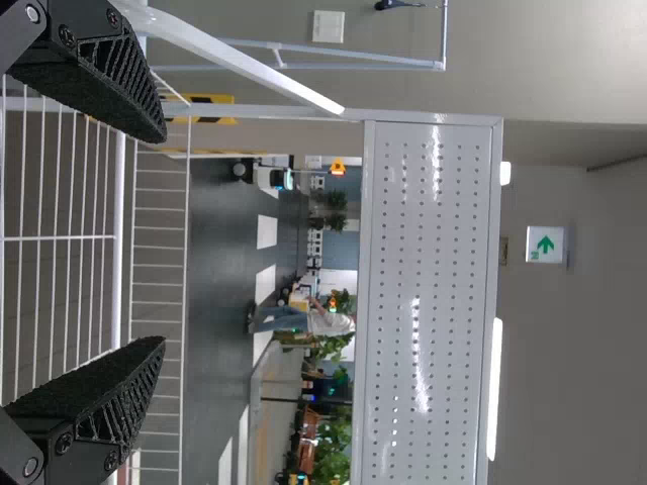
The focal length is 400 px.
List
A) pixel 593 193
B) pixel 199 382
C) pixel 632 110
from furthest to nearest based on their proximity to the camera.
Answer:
pixel 199 382, pixel 593 193, pixel 632 110

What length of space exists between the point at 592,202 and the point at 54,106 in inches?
99.43

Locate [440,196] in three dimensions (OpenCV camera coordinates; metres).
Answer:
(0.162, -0.058, 0.548)

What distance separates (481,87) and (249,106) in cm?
127.6

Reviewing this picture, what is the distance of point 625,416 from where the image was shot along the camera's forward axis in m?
1.91

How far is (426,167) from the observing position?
547mm

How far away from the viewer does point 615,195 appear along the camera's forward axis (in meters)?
2.05

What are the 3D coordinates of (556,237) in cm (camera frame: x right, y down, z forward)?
(145.2, -0.4, 245.0)

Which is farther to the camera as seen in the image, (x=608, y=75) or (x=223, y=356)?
(x=223, y=356)

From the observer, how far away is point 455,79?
1528 mm

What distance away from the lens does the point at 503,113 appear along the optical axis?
1.52 meters

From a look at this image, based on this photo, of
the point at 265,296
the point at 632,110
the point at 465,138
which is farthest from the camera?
the point at 265,296

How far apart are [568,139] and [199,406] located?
376.9 centimetres

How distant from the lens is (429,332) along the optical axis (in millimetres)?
553

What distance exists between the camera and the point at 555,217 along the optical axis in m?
2.58

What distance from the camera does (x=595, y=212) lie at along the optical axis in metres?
2.18

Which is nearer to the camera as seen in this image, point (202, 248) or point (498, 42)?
point (498, 42)

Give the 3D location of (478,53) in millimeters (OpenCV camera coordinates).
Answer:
(603, -720, 1525)

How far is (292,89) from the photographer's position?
451 millimetres

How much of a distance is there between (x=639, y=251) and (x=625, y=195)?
0.30 meters

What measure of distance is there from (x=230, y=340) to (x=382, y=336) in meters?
4.71

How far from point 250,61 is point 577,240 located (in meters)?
2.51

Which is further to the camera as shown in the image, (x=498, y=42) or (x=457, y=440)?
(x=498, y=42)
